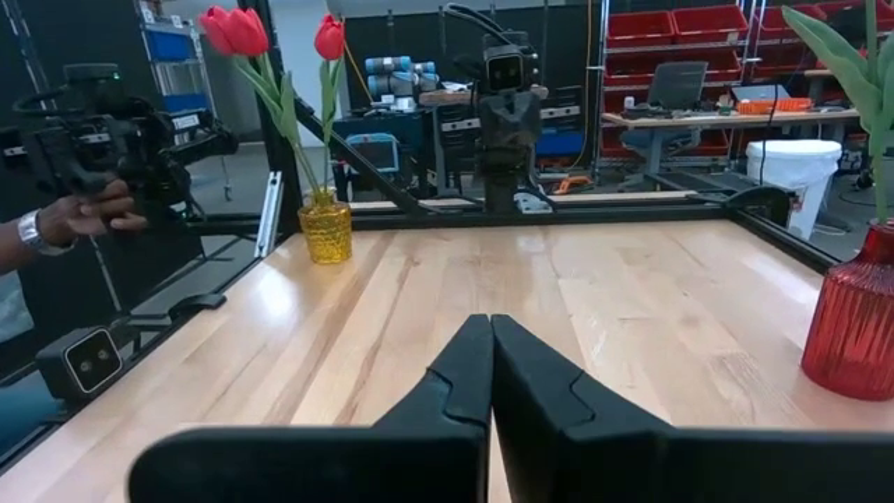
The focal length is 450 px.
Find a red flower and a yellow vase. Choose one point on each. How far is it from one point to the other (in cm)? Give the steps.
Red flower: pixel (233, 28), depth ≈ 45.5 cm
Yellow vase: pixel (324, 217), depth ≈ 63.0 cm
Gap in the image plane ≈ 18.3 cm
Depth gap = 63.0 - 45.5 = 17.5 cm
Total distance = √(gap in the image plane² + depth gap²) = √(18.3² + 17.5²) = 25.3 cm
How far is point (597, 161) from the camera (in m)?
4.03
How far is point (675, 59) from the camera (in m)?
4.00
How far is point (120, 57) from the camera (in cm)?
246.4
